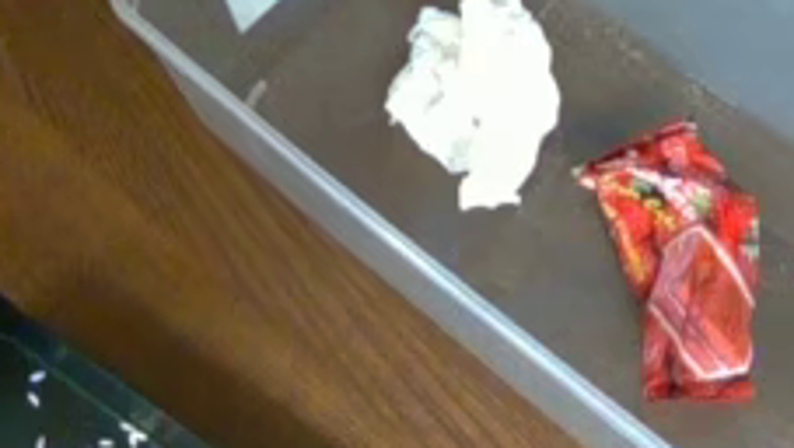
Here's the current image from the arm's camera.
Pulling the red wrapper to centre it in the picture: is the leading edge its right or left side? Left.
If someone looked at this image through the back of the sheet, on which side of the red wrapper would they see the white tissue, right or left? Right.
